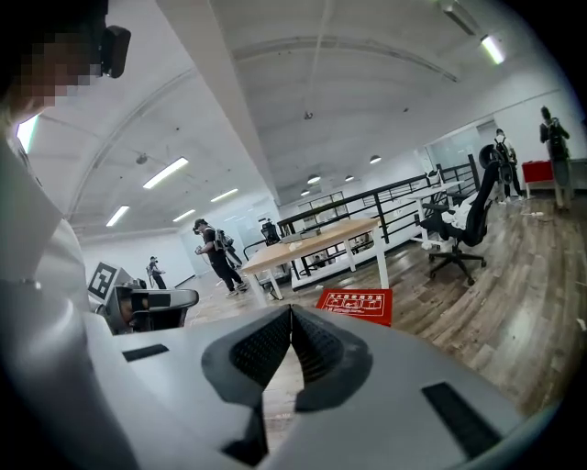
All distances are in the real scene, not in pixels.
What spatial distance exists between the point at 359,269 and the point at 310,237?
103.7cm

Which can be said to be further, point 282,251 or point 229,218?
point 229,218

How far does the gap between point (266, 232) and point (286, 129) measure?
3.26 meters

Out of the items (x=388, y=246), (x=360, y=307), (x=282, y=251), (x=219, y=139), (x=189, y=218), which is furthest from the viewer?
(x=189, y=218)

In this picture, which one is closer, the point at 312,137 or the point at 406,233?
the point at 406,233

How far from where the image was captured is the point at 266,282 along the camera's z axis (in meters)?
2.24

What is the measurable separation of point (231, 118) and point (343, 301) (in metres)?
1.75

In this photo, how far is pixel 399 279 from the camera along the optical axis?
1.26 metres

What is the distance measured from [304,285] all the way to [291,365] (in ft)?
3.59

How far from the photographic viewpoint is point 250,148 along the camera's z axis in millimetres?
1743

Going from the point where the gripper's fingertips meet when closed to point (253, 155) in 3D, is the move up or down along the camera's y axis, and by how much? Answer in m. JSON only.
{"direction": "up", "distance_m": 1.355}

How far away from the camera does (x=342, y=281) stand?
171.9cm

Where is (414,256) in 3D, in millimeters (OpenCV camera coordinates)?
(1642, 254, 1508)

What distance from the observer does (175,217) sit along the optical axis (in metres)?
5.36

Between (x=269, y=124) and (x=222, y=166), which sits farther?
(x=222, y=166)

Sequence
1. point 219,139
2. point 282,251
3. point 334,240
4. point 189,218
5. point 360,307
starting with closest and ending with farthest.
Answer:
point 360,307, point 334,240, point 282,251, point 219,139, point 189,218

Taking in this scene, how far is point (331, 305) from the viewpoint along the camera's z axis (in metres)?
0.63

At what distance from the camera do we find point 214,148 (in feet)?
10.06

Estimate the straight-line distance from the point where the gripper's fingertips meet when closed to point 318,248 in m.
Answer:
0.97

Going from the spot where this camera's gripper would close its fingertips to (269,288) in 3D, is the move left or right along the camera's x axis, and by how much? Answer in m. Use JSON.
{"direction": "left", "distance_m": 0.390}

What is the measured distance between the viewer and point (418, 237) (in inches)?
73.78

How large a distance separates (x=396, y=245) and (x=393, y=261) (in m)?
0.41

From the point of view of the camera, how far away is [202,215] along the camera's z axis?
18.424ft

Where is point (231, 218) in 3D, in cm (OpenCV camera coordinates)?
(-269.6, -87.7, 584.9)

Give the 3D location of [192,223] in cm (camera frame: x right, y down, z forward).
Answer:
(-466.8, -66.4, 564.4)

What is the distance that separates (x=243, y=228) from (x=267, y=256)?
5254 mm

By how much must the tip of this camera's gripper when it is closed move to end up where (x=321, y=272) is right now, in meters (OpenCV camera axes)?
(0.442, 0.461, 1.901)
